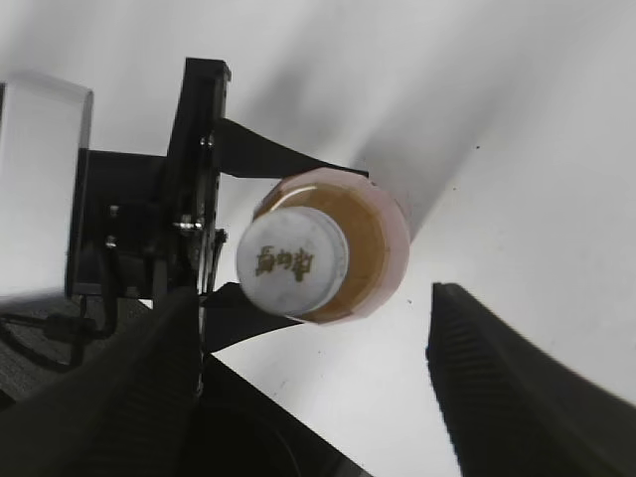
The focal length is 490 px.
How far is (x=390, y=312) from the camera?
13.72 inches

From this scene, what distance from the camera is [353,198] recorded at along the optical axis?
18.1 centimetres

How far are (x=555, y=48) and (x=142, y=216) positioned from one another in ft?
0.94

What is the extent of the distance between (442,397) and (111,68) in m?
0.39

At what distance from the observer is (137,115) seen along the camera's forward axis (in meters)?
0.39

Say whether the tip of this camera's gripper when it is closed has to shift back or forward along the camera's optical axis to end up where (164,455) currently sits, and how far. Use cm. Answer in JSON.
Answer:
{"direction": "back", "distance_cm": 2.5}

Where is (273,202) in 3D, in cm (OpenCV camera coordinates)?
(-1.8, -0.7, 18.6)

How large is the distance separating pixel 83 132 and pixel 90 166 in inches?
2.31

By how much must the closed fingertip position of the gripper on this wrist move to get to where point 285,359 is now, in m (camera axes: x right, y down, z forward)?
(-0.025, 0.079, 0.244)

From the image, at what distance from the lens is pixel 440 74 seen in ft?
1.14

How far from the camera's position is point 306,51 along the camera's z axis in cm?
36.8

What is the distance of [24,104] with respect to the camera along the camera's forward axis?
0.15 meters

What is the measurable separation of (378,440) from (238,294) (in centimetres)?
18.7

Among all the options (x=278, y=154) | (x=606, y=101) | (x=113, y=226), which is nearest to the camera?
(x=113, y=226)

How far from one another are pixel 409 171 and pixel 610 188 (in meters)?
0.13

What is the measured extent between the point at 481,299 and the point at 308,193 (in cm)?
20.6

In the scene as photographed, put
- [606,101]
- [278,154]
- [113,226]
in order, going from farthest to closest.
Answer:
1. [606,101]
2. [278,154]
3. [113,226]

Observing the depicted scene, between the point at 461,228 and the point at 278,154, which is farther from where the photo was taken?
the point at 461,228

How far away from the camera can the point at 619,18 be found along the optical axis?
0.32 meters

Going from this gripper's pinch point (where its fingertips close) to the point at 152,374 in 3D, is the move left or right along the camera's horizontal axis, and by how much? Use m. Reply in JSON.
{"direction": "left", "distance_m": 0.029}

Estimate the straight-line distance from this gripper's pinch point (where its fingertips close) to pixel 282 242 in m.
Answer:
0.03

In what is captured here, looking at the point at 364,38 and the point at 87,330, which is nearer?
the point at 87,330

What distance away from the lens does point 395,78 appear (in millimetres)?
354

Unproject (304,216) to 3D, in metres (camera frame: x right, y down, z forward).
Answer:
(-0.004, -0.001, 0.136)

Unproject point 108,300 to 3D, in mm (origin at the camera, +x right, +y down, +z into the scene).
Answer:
(-92, 35, 214)

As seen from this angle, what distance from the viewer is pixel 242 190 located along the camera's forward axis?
371 mm

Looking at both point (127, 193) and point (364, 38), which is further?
point (364, 38)
